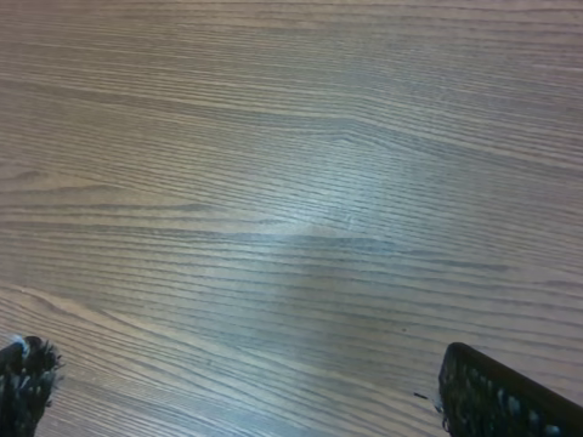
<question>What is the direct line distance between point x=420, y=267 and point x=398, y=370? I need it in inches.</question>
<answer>Approximately 3.5 in</answer>
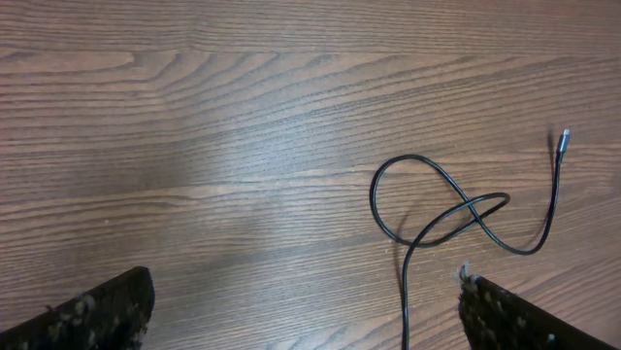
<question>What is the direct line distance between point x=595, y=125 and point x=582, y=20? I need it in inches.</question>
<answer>Approximately 5.8 in</answer>
